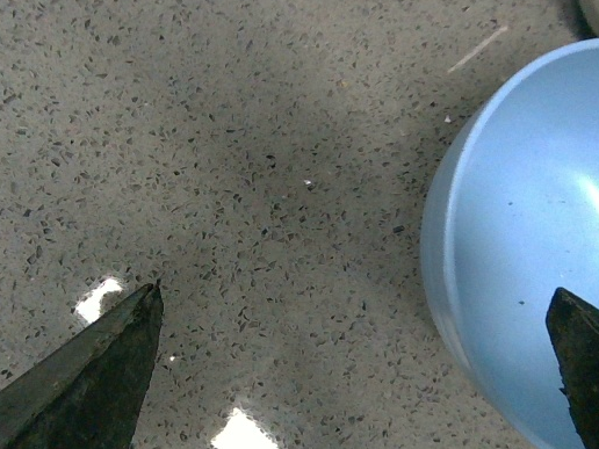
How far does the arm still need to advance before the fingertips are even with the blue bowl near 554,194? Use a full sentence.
To be level with the blue bowl near 554,194, the gripper must still advance 9.5 cm.
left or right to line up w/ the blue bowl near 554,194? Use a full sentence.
To reach the blue bowl near 554,194, the hand has to go right.
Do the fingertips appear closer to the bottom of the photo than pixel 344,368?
No.
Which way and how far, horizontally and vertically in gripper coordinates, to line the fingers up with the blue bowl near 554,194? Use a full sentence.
To line the gripper up with the blue bowl near 554,194 in its own frame, it should move 9.4 cm to the right and 2.1 cm down.
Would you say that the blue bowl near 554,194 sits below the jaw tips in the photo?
No.
